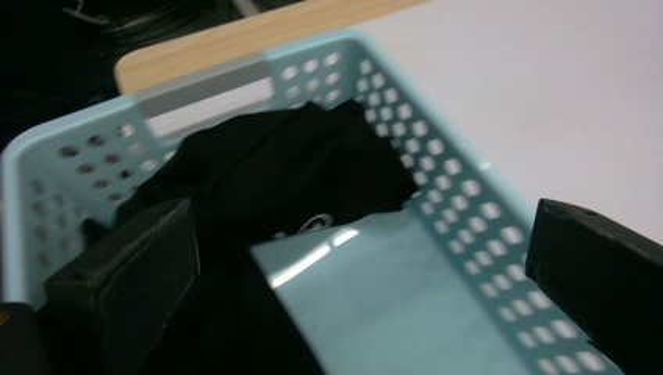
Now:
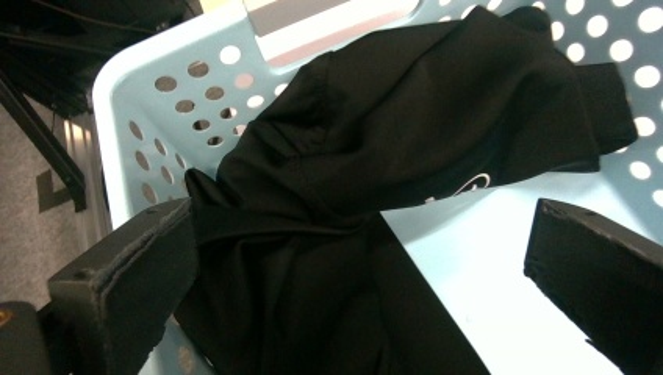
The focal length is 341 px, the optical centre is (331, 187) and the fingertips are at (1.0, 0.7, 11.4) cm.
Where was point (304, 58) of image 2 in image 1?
[185, 134]
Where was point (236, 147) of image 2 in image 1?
[129, 200]
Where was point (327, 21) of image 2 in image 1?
[203, 107]
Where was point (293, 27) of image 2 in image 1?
[177, 111]
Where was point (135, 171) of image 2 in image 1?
[31, 218]
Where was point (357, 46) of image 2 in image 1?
[225, 125]
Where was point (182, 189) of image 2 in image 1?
[77, 234]
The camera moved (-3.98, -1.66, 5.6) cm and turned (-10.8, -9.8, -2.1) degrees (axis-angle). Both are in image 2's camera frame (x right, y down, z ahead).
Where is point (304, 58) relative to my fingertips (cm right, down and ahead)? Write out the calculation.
Same point in image 1: (185, 134)
Lens distortion: small
Without the rotation = (185, 134) rotated by (10.8, 9.8, 2.1) degrees = (248, 66)
Disparity in x = 248 - 304 = -56 px
Pixels from centre = 248 - 331 = -83 px
Depth = (focal length × move right - pixels from centre × move ahead) / disparity = (341 × (-3.98) - (-83) × 5.6) / (-56) = (-1357.18 - (-464.8)) / (-56) = -892.38 / (-56) = 15.9 cm
Right of the camera = (x - centre x) × depth / focal length = (304 - 331) × 15.9 / 341 = -1.3 cm
Down from the camera = (y - centre y) × depth / focal length = (58 - 187) × 15.9 / 341 = -6.0 cm
From the fingertips = (right, down, depth) - fingertips = (-1.3, -6.0, 15.9) - (1.0, 0.7, 11.4) = (-2.3, -6.7, 4.5) cm
If I closed now, would that point be between the fingertips? no
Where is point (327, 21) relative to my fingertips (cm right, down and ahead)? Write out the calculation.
Same point in image 1: (203, 107)
Lens distortion: small
Without the rotation = (203, 107) rotated by (10.8, 9.8, 2.1) degrees = (264, 37)
Disparity in x = 264 - 327 = -63 px
Pixels from centre = 264 - 331 = -67 px
Depth = (focal length × move right - pixels from centre × move ahead) / disparity = (341 × (-3.98) - (-67) × 5.6) / (-63) = (-1357.18 - (-375.2)) / (-63) = -981.98 / (-63) = 15.6 cm
Right of the camera = (x - centre x) × depth / focal length = (327 - 331) × 15.6 / 341 = -0.2 cm
Down from the camera = (y - centre y) × depth / focal length = (21 - 187) × 15.6 / 341 = -7.6 cm
From the fingertips = (right, down, depth) - fingertips = (-0.2, -7.6, 15.6) - (1.0, 0.7, 11.4) = (-1.2, -8.3, 4.2) cm
If I closed now, would that point be between the fingertips? no
